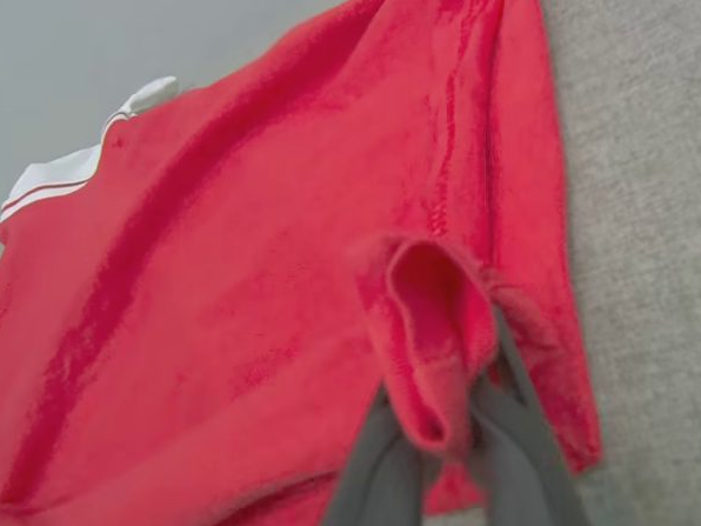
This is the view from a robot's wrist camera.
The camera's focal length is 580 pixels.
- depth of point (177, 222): 24 centimetres
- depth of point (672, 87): 13 centimetres
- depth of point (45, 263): 33 centimetres
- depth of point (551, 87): 15 centimetres
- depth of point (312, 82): 23 centimetres
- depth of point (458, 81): 16 centimetres
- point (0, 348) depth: 31 centimetres
